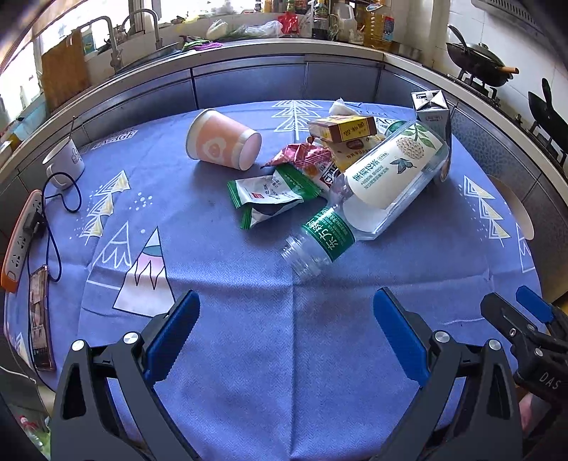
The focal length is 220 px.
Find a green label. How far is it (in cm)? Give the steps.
Pixel: (326, 226)
Opposite edges: (315, 214), (345, 249)
Size in pixels = √((345 − 315)² + (249 − 214)²) = 46 px
Actual size ≈ 3.7 cm
Distance = focal length × actual size / size in pixels = 220 × 3.7 / 46 = 17.7 cm
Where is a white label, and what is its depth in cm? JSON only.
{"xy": [377, 178], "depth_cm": 16.1}
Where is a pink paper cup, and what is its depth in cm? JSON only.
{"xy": [217, 139], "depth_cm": 23.1}
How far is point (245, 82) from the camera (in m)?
0.54
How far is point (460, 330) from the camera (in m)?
0.15
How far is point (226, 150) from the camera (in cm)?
23.3
